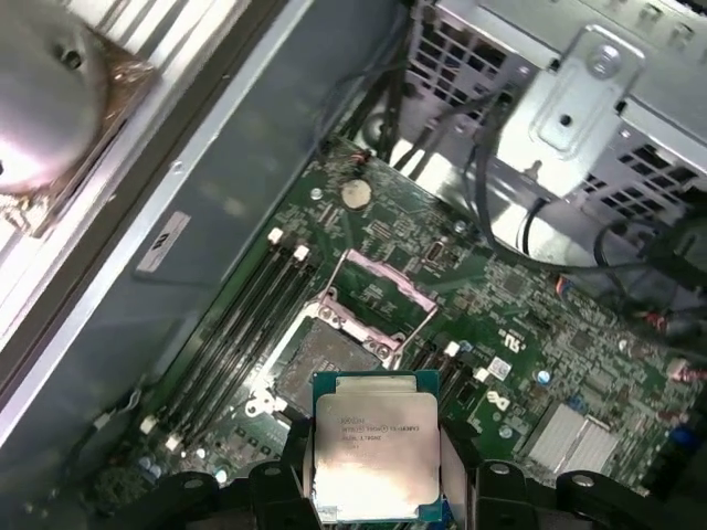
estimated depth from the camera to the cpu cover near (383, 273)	29.6 cm.
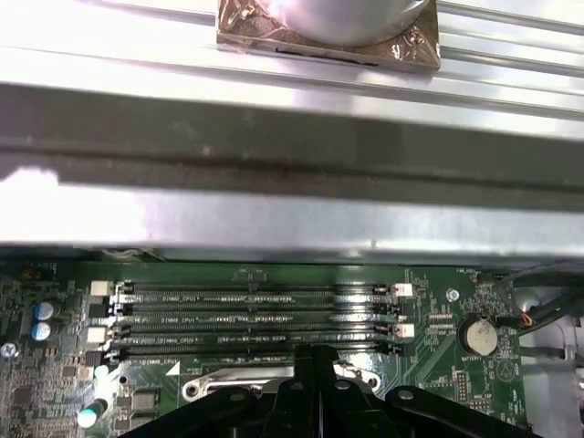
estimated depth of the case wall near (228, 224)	4.5 cm.
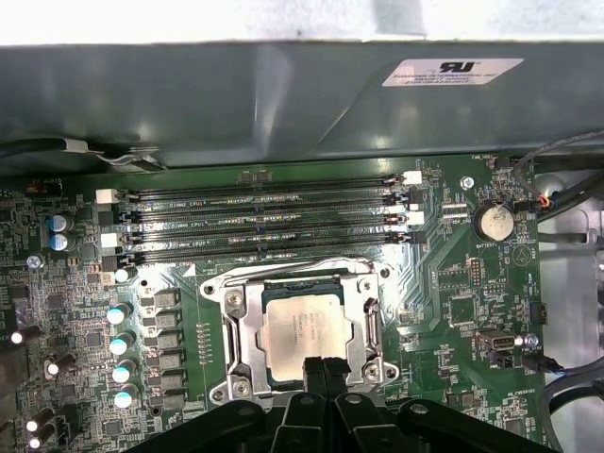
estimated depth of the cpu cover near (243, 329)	19.1 cm.
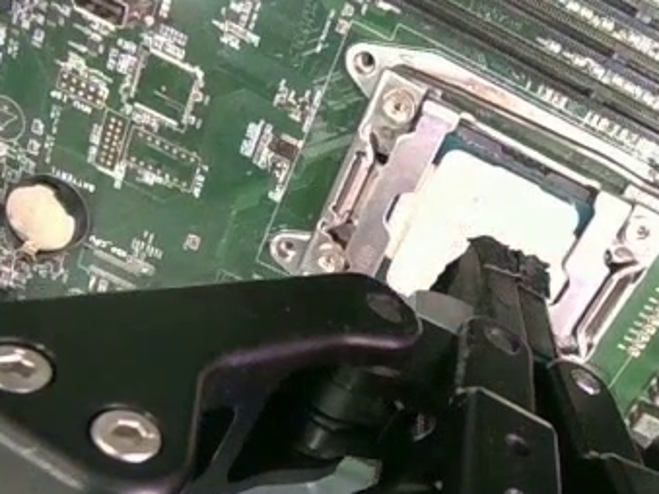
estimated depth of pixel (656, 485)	9.0 cm.
